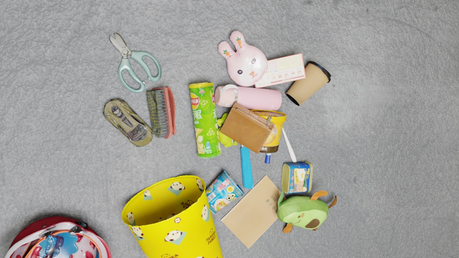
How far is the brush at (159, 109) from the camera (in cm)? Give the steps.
Opposite edges: (159, 87), (166, 138)
Actual size across the line of sight ≈ 14.6 cm
Size in pixels = √((166 - 159)² + (138 - 87)²) = 51 px
Focal length ≈ 330 px
Depth = focal length · actual size / size in pixels = 330 · 14.6 / 51 = 94.5 cm
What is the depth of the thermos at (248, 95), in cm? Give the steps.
Opposite edges: (214, 94), (281, 100)
Actual size across the line of sight ≈ 20.0 cm
Size in pixels = √((281 - 214)² + (100 - 94)²) = 67 px
Depth = focal length · actual size / size in pixels = 330 · 20.0 / 67 = 98.5 cm
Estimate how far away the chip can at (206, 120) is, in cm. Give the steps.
Opposite edges: (200, 82), (209, 157)
Actual size across the line of sight ≈ 22.0 cm
Size in pixels = √((209 - 200)² + (157 - 82)²) = 76 px
Depth = focal length · actual size / size in pixels = 330 · 22.0 / 76 = 95.5 cm
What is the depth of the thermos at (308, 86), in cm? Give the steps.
Opposite edges: (322, 67), (295, 104)
Actual size across the line of sight ≈ 14.6 cm
Size in pixels = √((322 - 295)² + (104 - 67)²) = 46 px
Depth = focal length · actual size / size in pixels = 330 · 14.6 / 46 = 104.7 cm
